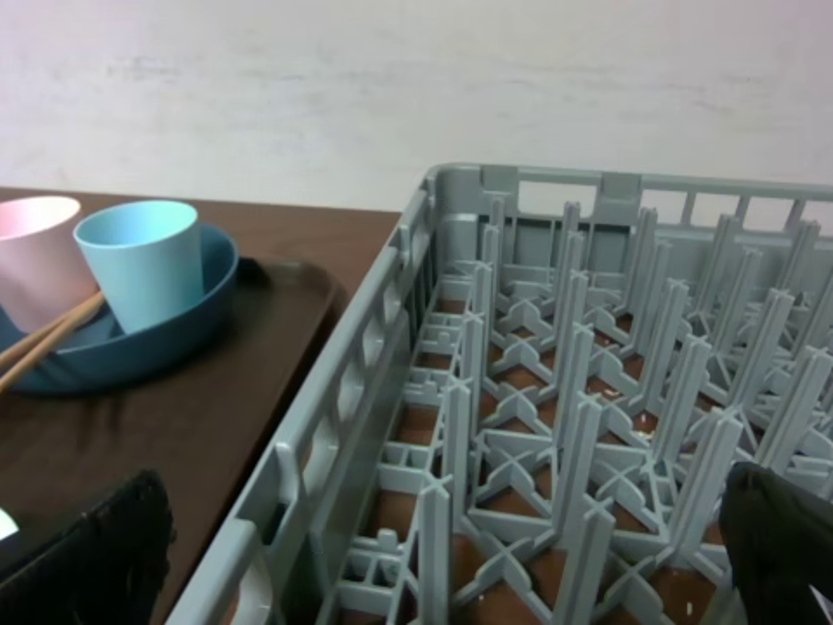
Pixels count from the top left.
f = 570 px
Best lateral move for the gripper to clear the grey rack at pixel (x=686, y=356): left.
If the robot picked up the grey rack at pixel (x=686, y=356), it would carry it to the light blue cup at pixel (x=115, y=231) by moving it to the left in the frame.
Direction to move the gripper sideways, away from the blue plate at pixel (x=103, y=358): right.
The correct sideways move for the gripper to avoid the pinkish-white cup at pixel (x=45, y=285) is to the right.
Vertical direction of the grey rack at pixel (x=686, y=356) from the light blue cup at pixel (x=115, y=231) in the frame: down
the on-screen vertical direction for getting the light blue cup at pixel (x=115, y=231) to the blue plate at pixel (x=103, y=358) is down
